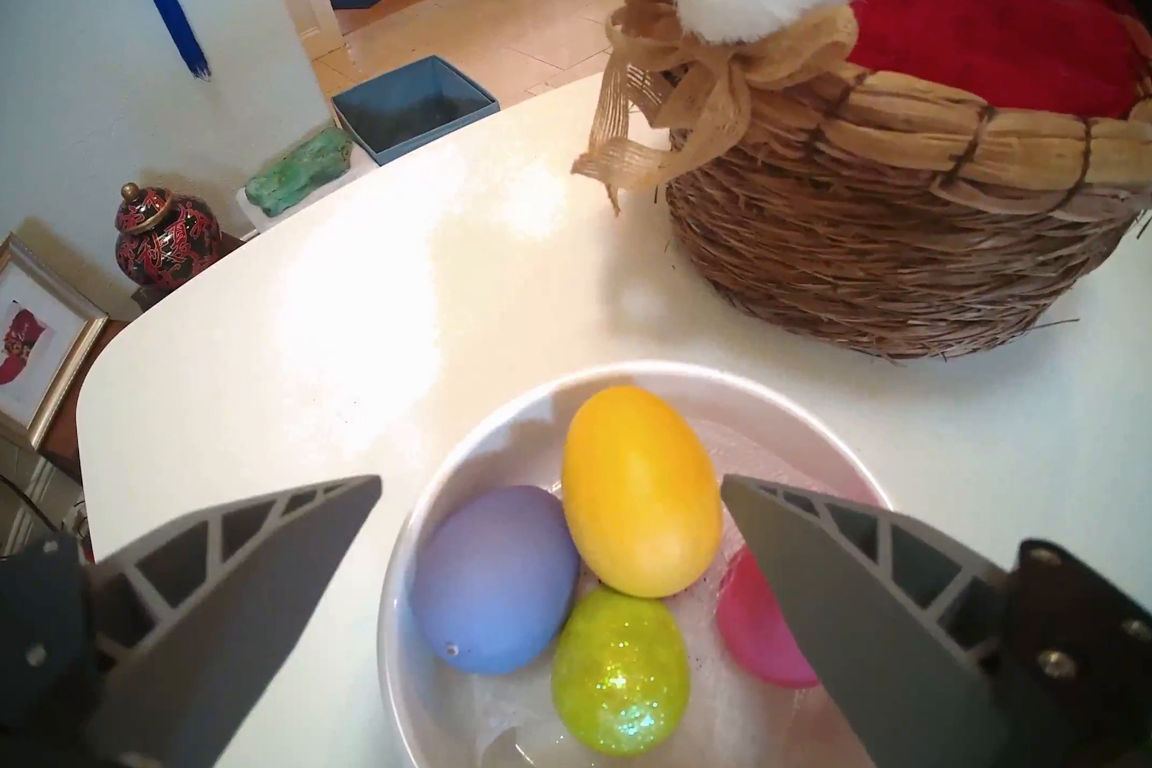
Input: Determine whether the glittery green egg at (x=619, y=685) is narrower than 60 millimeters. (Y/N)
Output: Y.
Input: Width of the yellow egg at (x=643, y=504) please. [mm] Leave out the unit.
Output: 39
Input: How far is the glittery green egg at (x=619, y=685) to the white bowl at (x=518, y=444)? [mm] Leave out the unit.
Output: 72
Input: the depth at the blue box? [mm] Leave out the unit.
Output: 1464
